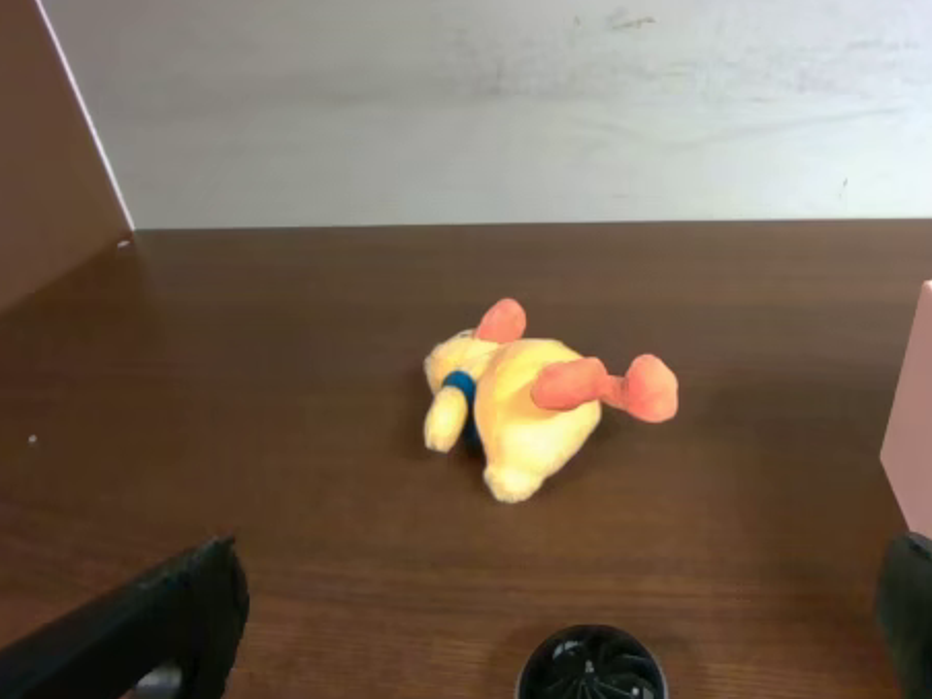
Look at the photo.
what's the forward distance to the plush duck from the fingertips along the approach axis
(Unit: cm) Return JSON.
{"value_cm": 20.4}
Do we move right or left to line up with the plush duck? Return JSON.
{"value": "left"}
